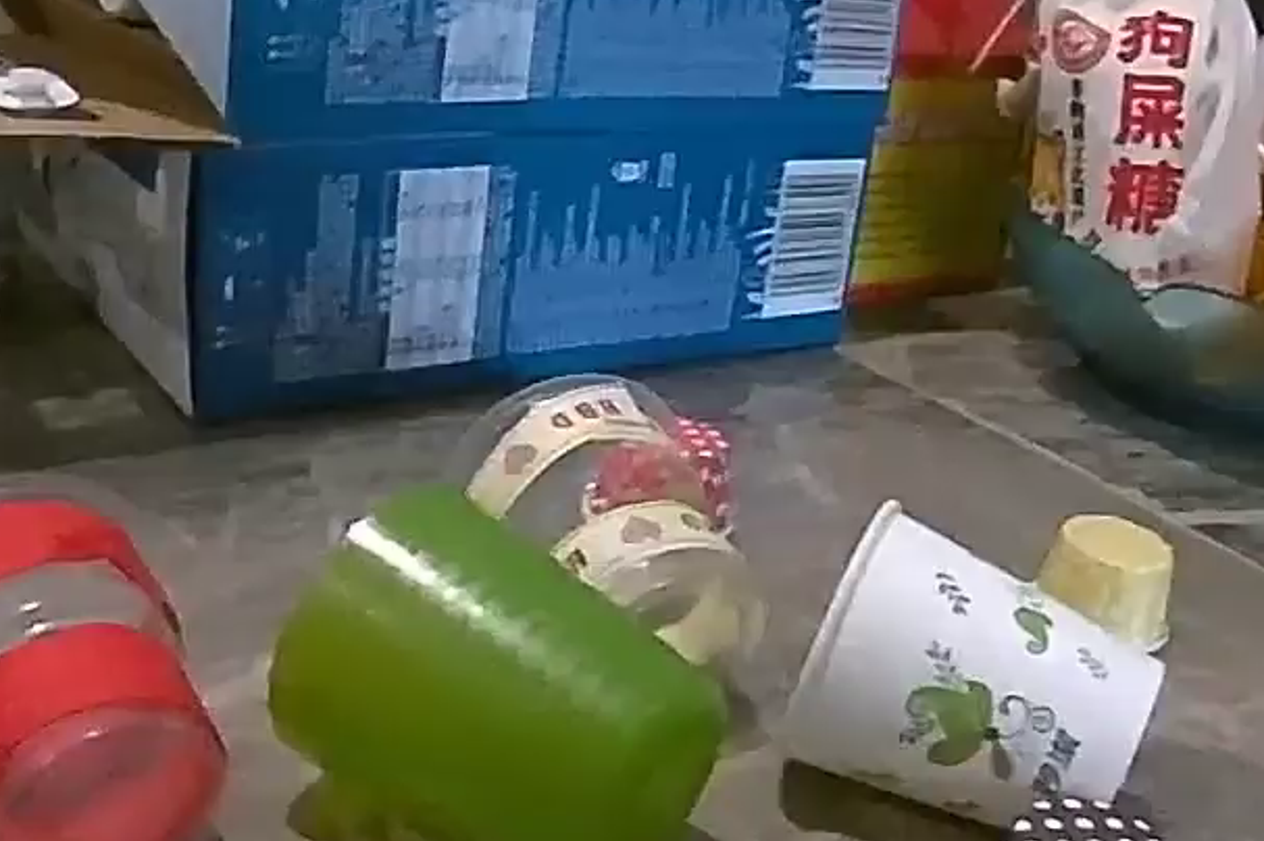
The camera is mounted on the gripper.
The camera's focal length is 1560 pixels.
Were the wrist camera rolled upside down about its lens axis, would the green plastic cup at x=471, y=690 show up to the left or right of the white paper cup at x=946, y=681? right
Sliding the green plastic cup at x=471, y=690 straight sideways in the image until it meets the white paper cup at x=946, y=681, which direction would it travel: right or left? right
